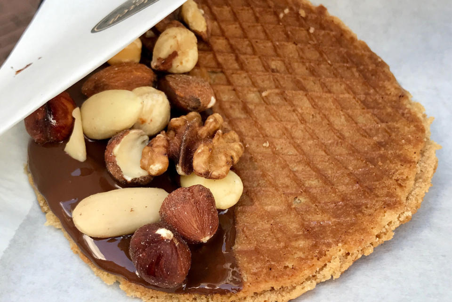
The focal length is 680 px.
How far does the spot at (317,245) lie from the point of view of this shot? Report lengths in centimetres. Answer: 17.0 centimetres
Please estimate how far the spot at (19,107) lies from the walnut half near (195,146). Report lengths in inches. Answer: 1.8 inches
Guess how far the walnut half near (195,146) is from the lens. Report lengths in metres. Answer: 0.168 metres
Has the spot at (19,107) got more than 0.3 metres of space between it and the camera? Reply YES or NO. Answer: NO
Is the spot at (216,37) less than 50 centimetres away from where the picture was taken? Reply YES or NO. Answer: YES
